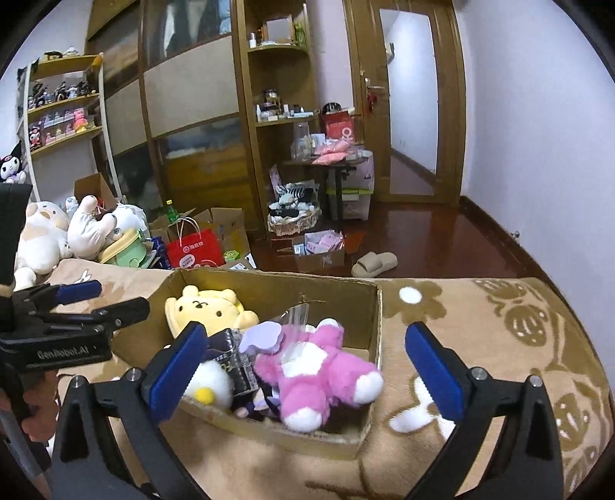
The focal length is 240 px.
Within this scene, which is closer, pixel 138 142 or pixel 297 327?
pixel 297 327

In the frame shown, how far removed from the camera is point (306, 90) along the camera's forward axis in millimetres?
1148

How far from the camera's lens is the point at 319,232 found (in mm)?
1209

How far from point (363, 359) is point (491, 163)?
1739 mm

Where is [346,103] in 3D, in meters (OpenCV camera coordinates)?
(0.281, -1.083, 1.430)

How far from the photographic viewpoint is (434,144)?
1.526 metres

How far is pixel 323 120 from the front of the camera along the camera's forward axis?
139.4 centimetres

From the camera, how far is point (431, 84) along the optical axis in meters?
1.259

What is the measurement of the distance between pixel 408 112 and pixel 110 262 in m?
2.039

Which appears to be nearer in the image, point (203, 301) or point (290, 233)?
point (203, 301)

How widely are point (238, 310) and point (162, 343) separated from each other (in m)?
0.110

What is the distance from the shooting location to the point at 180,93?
97.1cm

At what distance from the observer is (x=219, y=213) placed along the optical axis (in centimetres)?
125.3

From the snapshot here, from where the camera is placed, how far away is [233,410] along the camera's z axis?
0.599 feet

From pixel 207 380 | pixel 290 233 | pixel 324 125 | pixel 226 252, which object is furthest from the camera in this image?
pixel 324 125

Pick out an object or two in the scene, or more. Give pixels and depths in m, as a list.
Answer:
- pink plush (315, 377): 0.132 m
- floral blanket (500, 327): 0.242 m
- yellow plush (204, 310): 0.231 m
- door (411, 104): 1.396 m
- white pom-pom toy (210, 381): 0.161 m
- open cardboard box (379, 308): 0.186 m

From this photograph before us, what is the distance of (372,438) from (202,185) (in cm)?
151.4

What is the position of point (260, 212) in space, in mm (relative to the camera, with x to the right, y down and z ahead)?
(-272, -252, 1350)
